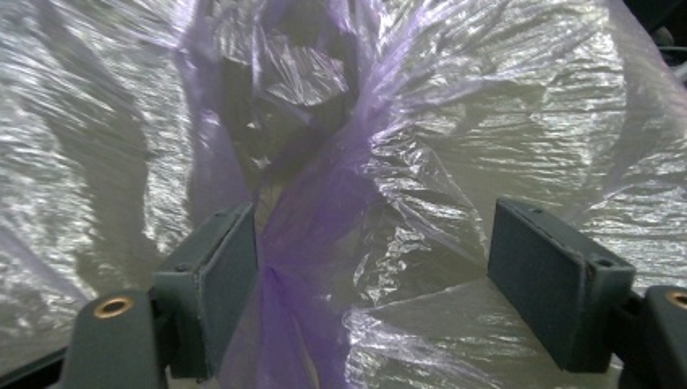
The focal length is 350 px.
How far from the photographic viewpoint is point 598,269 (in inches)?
2.47

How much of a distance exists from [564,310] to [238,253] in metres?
0.071

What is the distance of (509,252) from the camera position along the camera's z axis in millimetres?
91

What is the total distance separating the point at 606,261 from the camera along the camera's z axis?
0.065m

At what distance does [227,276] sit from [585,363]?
75 mm

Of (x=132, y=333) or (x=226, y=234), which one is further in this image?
(x=226, y=234)

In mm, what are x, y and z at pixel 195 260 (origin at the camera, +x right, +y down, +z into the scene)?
(-28, 13, 67)

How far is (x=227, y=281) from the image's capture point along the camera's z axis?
0.076 m

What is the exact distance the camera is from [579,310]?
0.218 ft

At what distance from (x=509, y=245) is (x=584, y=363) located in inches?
1.19

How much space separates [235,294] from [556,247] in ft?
0.232

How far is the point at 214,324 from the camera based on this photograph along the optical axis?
6.9cm

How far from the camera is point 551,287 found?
7.4 centimetres

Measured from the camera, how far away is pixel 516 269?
0.088 metres

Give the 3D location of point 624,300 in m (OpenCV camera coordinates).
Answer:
(0.052, 0.020, 0.064)

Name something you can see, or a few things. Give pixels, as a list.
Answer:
- purple bag liner (339, 201)
